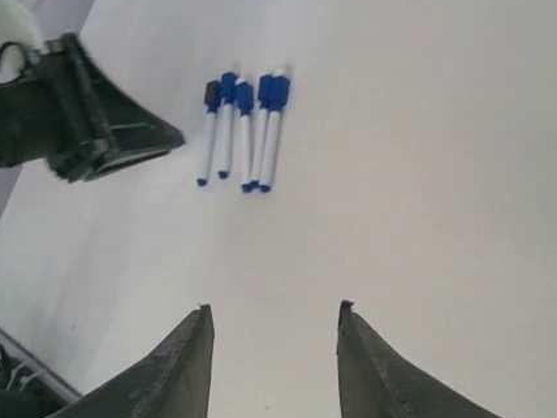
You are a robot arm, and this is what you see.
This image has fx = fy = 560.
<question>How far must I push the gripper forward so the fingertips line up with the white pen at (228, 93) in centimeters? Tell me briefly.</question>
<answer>Approximately 36.4 cm.</answer>
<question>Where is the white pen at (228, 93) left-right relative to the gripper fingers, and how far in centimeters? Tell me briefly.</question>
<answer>Something like 4.6 cm left.</answer>
